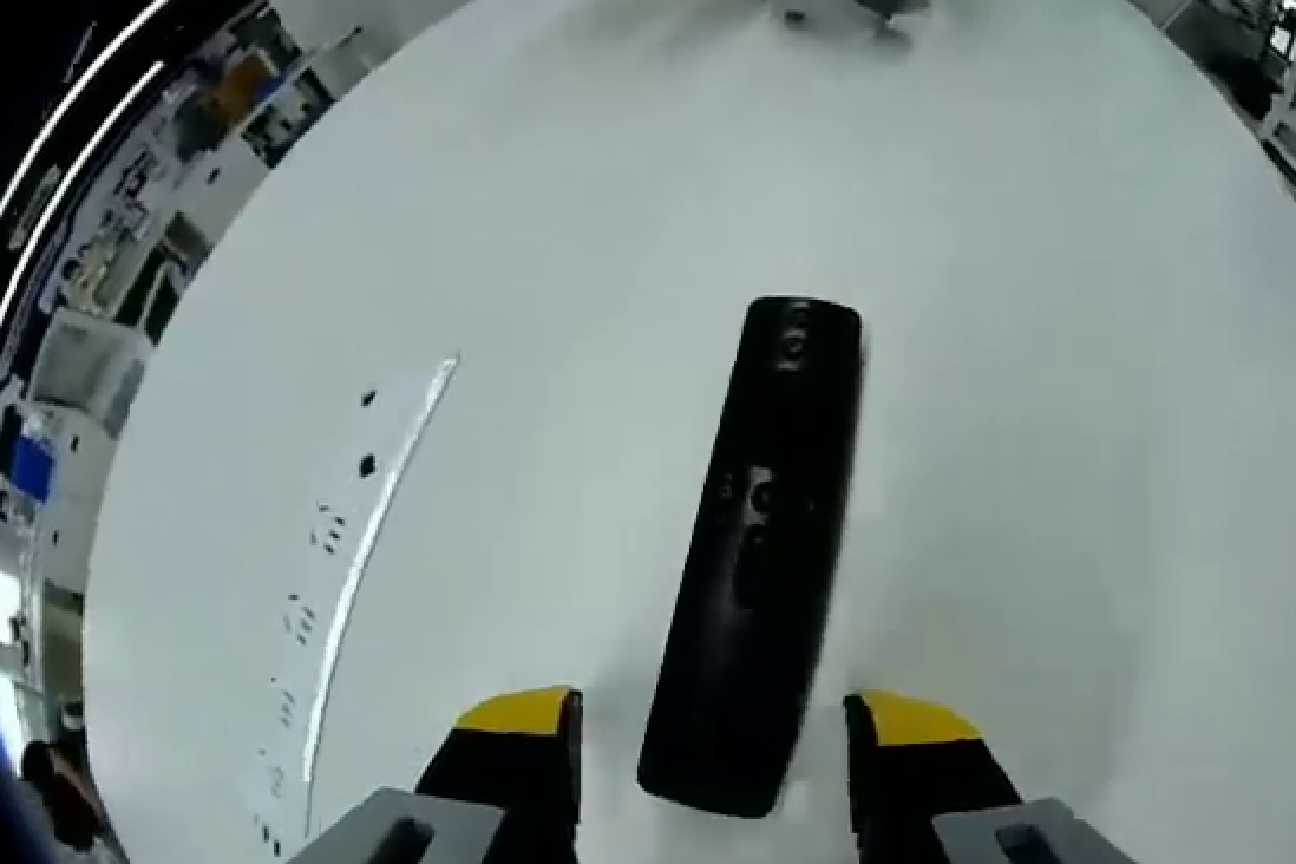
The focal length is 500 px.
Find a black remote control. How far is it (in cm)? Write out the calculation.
Pixel: (751, 605)
Edge pixels: (693, 539), (831, 572)
Size in pixels = sqrt((831 - 693)**2 + (572 - 539)**2) = 142 px
Actual size ~ 3.9 cm
Depth = focal length * actual size / size in pixels = 500 * 3.9 / 142 = 13.7 cm
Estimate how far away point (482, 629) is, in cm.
14.4
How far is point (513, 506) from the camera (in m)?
0.159
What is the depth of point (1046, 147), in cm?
20.1
